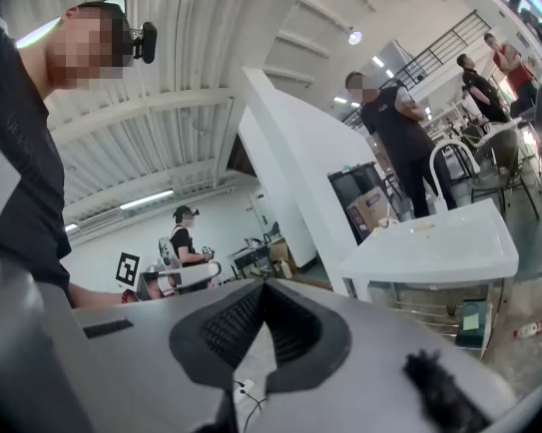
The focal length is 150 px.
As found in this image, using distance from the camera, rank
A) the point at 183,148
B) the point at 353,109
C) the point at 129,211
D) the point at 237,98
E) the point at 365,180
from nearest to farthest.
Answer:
the point at 237,98
the point at 365,180
the point at 183,148
the point at 129,211
the point at 353,109

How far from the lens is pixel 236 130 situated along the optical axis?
2.07m

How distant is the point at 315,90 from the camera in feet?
17.32

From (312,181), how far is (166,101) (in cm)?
171.2

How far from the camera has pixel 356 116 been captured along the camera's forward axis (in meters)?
5.06

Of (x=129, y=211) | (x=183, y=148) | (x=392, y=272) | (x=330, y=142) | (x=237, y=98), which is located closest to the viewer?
(x=392, y=272)

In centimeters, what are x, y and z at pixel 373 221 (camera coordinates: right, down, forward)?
(95.9, 6.5, 126.2)

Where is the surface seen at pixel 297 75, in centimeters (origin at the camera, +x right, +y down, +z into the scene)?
(111.9, -556.7, 448.9)

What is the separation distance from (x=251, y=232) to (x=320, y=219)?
3.35m

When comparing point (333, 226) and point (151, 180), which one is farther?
point (151, 180)

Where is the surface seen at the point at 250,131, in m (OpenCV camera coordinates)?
(-0.309, -1.264, 2.015)

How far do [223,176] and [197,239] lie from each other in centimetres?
179.0

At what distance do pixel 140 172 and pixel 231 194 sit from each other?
2.45 meters

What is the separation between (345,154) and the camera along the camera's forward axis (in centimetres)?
285.2

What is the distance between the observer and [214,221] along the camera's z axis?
3.96m

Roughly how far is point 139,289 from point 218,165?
3.09 meters

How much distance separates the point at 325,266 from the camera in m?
1.21

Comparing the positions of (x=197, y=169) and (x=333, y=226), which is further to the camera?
(x=197, y=169)

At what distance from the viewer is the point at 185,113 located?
154.1 centimetres

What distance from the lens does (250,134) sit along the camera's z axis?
2011 mm

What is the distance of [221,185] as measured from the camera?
159.09 inches

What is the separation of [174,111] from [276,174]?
1.64 m
